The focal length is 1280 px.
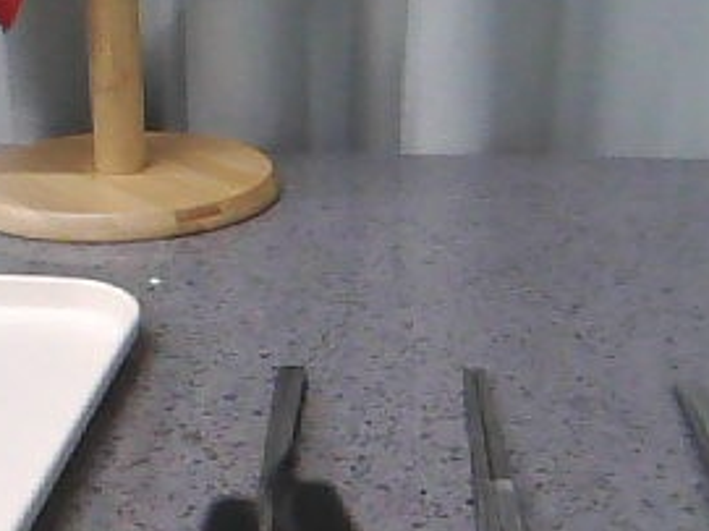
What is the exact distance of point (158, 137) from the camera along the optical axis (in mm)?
646

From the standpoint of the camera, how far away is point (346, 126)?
0.688 m

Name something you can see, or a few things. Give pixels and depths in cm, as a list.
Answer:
- fork (281, 422): 38.4 cm

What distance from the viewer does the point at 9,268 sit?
502 mm

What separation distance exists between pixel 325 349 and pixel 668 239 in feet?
0.604

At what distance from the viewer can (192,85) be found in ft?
2.207

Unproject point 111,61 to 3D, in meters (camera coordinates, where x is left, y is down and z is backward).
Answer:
(0.109, -0.092, -0.571)

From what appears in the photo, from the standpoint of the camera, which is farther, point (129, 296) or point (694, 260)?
point (694, 260)

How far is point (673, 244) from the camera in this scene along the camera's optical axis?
543mm

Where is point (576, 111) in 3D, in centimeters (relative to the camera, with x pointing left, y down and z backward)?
(-11.5, -8.0, -68.1)

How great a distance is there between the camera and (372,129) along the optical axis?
2.245ft

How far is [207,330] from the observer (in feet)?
1.474

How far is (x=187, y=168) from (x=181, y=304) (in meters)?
0.135

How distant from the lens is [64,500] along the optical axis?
34.0cm

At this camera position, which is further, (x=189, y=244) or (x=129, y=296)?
(x=189, y=244)

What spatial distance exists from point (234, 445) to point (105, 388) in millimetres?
44

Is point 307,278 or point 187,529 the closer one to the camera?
point 187,529

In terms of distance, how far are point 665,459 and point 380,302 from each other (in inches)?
5.40
